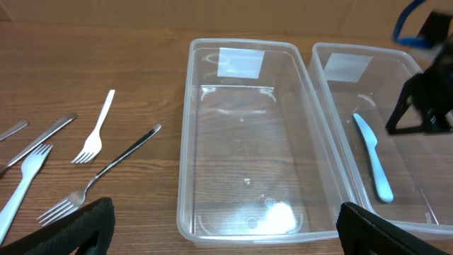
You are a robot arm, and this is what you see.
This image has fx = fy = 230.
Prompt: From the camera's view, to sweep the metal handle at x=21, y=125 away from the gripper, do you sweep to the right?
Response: no

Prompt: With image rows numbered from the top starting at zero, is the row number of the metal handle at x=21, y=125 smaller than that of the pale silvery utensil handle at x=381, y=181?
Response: yes

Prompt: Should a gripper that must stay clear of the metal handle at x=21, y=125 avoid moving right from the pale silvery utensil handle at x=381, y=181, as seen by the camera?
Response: no

